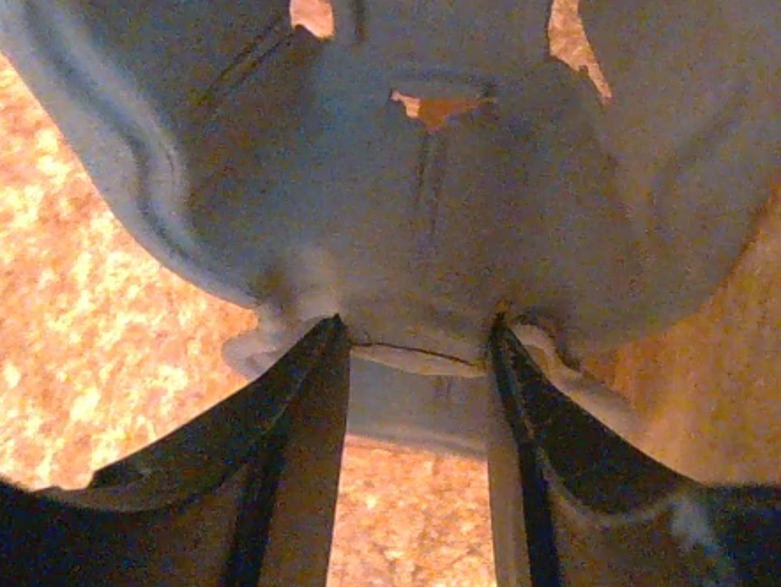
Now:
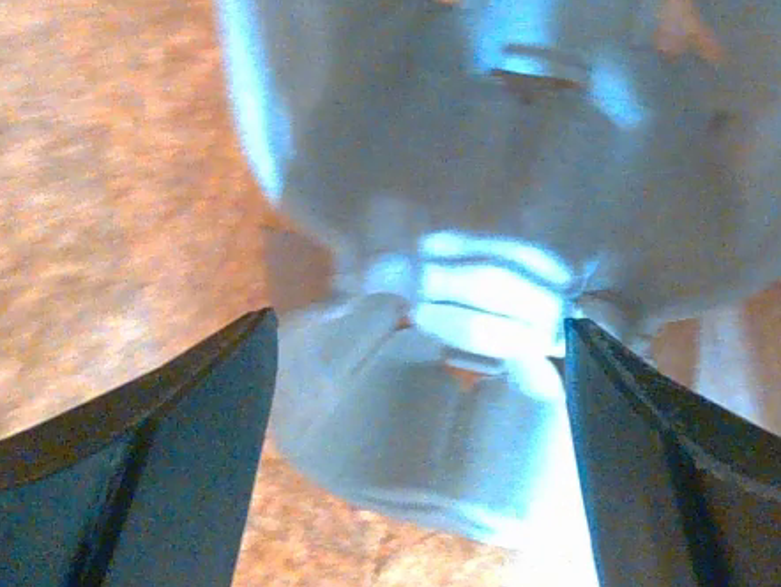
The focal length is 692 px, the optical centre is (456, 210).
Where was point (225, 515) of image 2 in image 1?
on the gripper
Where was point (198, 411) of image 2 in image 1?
on the gripper
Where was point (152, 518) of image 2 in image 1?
on the gripper
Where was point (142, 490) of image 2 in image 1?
on the gripper
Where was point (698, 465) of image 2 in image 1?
on the gripper
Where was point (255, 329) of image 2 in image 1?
on the gripper
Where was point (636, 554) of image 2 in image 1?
on the gripper
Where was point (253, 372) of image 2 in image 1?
on the gripper
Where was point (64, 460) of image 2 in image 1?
on the gripper
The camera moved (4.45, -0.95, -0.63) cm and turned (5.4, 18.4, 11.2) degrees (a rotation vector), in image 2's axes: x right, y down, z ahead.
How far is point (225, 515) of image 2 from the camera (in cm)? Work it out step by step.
Same point in image 1: it moves with the camera, so can't triangulate
Estimated depth ≈ 11.2 cm
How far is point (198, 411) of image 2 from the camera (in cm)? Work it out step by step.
Same point in image 1: it moves with the camera, so can't triangulate
Estimated depth ≈ 9.9 cm
